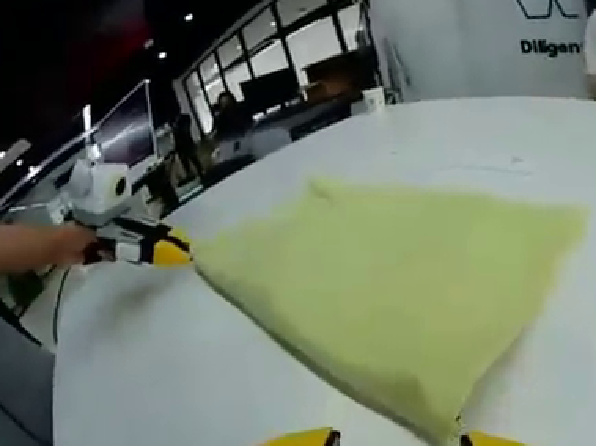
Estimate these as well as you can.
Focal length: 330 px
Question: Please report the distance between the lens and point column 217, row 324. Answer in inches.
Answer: It's 10.7 in away.

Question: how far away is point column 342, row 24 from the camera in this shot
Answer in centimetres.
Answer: It's roughly 347.0 cm from the lens.

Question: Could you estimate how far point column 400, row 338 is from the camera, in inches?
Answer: Depth: 6.9 in.

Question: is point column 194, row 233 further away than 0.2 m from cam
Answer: Yes

